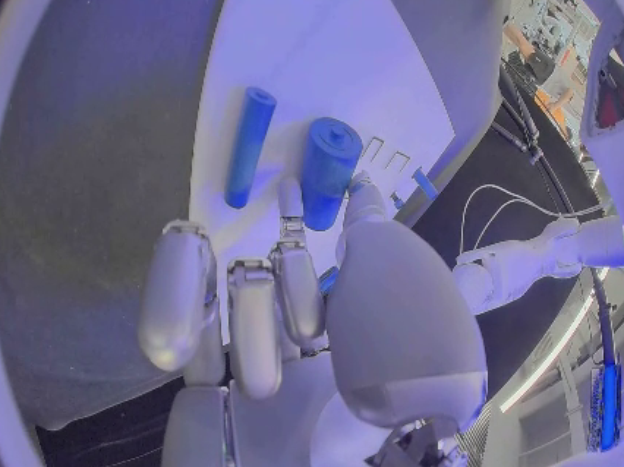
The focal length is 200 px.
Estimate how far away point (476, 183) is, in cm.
61.3
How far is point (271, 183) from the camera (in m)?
0.125
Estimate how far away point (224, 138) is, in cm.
8.3
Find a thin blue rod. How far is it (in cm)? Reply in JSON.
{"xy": [251, 147], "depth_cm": 8.1}
